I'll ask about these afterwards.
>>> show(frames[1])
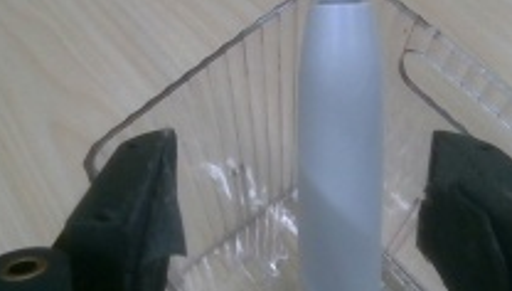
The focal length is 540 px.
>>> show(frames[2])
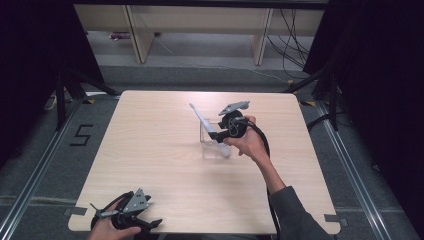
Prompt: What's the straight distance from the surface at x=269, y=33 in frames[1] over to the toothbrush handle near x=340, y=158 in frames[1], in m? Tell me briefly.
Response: Roughly 0.041 meters.

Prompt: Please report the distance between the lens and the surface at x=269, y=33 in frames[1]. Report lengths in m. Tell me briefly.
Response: Estimated at 0.149 meters.

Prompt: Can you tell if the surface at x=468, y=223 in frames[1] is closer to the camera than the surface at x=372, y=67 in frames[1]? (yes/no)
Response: yes

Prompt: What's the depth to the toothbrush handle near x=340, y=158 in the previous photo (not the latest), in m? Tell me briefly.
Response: Depth: 0.138 meters.

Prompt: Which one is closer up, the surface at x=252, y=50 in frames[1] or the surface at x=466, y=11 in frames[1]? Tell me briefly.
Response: Should be the surface at x=252, y=50 in frames[1].

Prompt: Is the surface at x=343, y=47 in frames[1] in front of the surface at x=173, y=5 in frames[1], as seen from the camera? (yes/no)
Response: yes

